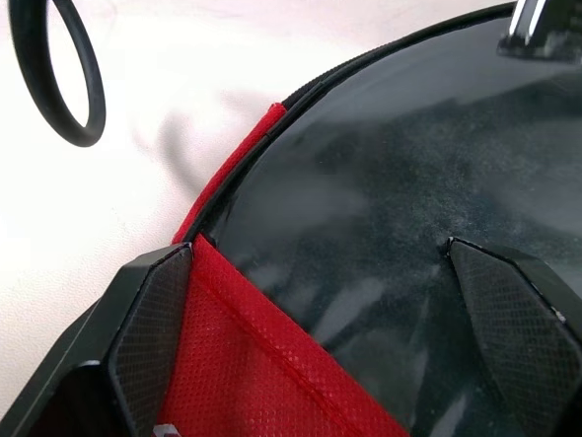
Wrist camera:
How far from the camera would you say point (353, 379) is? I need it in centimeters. ~8.9 centimeters
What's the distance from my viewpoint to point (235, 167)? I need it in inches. ~4.3 inches
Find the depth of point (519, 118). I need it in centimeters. ~12.0 centimeters
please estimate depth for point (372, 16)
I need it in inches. ~6.8 inches
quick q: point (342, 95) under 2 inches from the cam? no
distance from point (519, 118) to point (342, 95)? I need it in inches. ~2.1 inches
